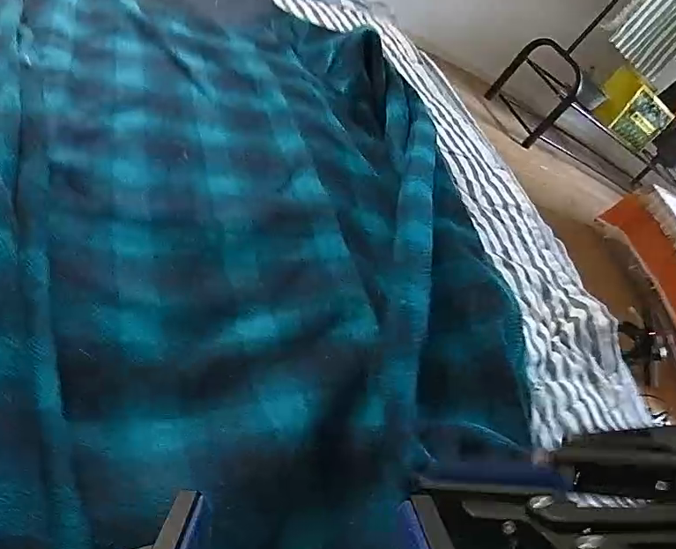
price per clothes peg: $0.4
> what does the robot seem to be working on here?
handling or folding a garment
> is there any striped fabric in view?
yes, there is
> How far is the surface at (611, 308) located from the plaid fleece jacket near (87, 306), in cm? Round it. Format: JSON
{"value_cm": 155}
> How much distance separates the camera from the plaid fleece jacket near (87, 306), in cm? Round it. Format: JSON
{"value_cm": 21}
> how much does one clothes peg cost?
one clothes peg costs $0.4.
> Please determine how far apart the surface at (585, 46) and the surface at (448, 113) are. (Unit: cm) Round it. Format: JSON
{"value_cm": 181}
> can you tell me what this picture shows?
a teal and dark plaid garment is spread out on striped fabric, with gripper parts at the bottom edge and a dark metal frame and some colorful items in the background.
